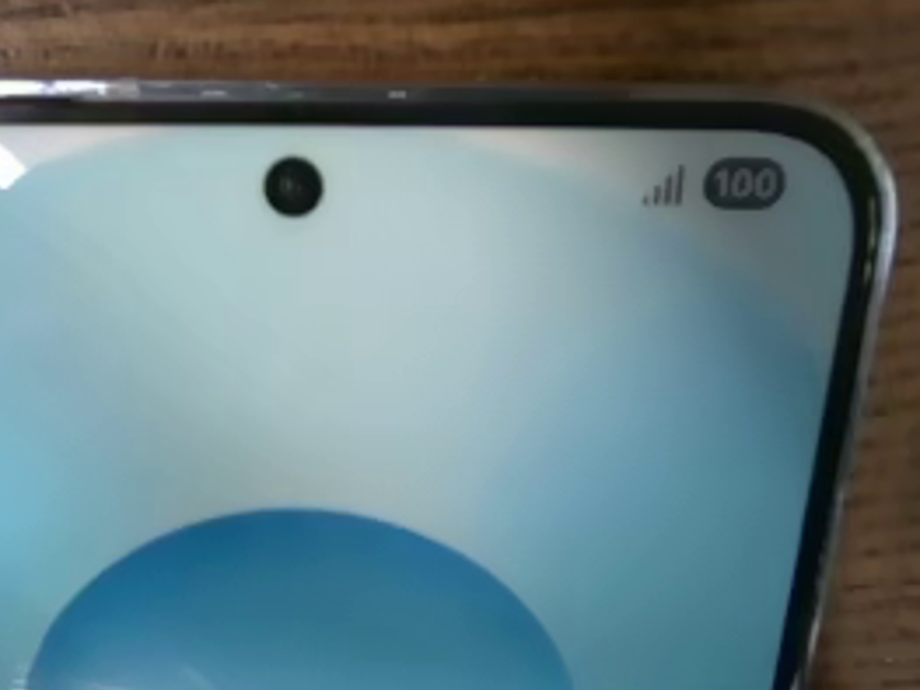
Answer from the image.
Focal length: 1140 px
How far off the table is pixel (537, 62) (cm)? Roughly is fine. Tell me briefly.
It's 0 cm up.
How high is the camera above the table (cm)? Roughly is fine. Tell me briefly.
It's 8 cm up.
